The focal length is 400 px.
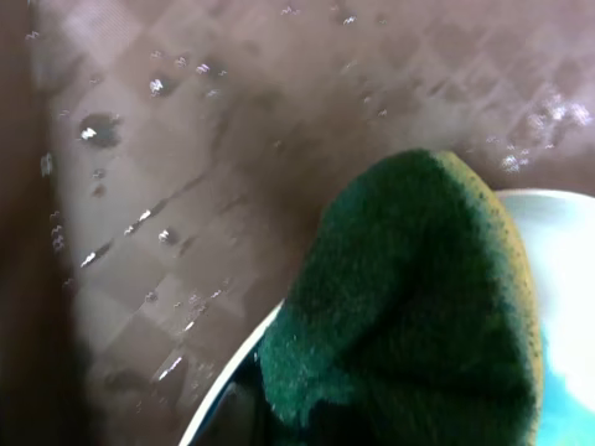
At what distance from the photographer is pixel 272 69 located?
0.317 ft

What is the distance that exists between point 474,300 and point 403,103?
0.185 feet

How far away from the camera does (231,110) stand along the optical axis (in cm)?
9.4

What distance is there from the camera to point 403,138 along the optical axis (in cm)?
11.1

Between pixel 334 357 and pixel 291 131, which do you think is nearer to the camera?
pixel 334 357

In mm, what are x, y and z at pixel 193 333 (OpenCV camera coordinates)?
(-25, 27, 97)

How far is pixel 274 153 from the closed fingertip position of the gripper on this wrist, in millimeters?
51

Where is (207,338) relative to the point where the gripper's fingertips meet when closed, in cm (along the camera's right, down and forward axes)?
(-1.9, -0.6, 0.3)

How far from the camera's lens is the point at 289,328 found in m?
0.082

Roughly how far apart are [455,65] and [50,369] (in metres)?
0.128

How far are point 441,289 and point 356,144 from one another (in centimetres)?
4.4

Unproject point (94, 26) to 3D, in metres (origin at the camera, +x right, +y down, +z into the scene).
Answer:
(-0.043, -0.041, 0.083)

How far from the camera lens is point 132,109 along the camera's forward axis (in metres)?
0.087

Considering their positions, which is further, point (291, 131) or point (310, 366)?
point (291, 131)

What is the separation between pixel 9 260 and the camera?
0.265 ft

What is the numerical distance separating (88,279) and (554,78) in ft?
0.475

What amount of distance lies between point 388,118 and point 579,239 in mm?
63

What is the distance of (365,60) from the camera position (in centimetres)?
10.4

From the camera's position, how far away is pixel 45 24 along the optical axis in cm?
8.0

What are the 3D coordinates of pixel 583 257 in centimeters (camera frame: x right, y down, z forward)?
(8.1, 1.0, 11.5)

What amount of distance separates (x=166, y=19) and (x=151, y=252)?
52 mm

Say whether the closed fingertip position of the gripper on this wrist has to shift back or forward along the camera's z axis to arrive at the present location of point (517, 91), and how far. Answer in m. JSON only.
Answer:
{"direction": "forward", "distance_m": 0.027}

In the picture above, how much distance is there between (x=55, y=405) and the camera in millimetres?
87

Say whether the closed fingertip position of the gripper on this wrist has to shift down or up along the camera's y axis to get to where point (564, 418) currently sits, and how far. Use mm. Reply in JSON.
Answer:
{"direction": "down", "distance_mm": 28}
